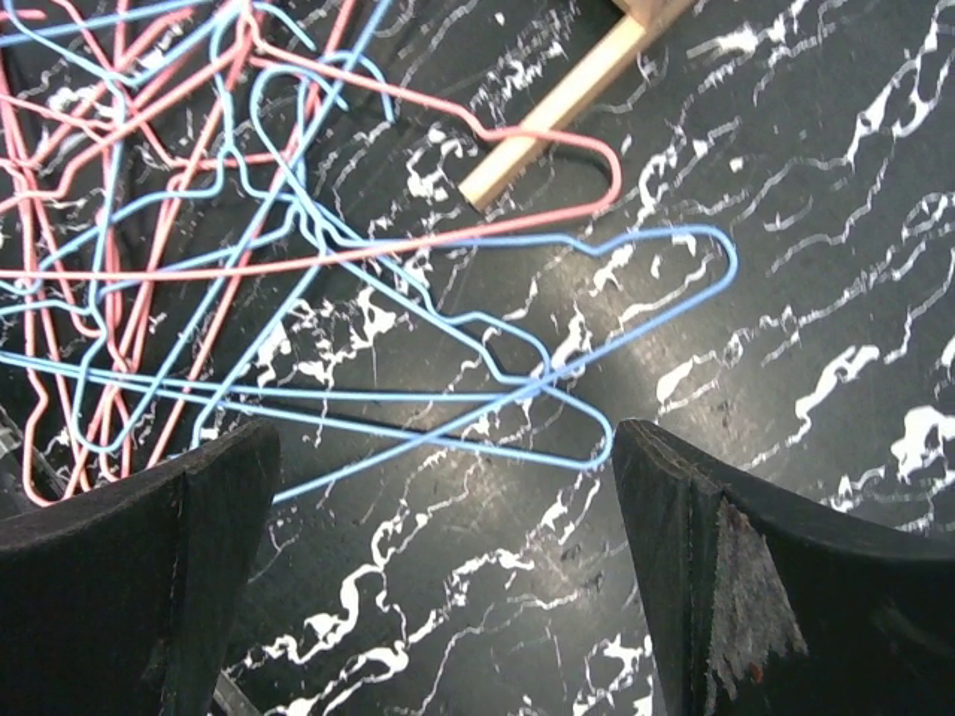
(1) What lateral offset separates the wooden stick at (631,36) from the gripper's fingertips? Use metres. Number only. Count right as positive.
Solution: 0.090
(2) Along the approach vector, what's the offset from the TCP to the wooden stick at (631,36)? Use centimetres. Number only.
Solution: 23.5
